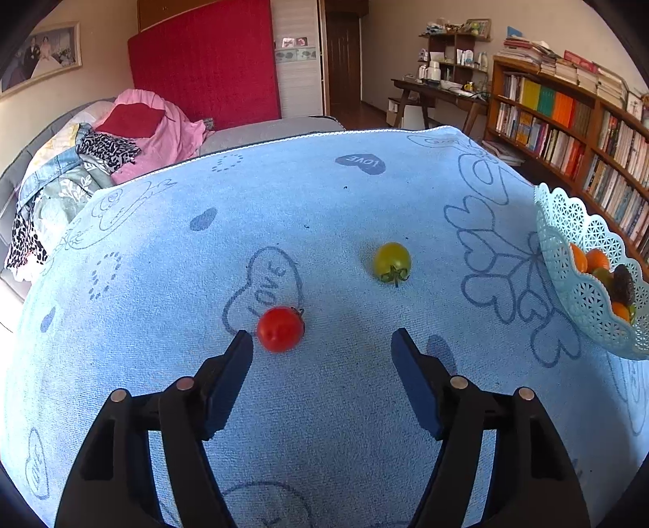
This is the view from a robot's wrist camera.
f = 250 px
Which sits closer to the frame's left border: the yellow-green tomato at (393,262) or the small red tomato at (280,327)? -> The small red tomato
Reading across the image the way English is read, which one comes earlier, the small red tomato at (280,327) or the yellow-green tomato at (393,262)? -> The small red tomato
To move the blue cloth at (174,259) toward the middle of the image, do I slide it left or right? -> Right
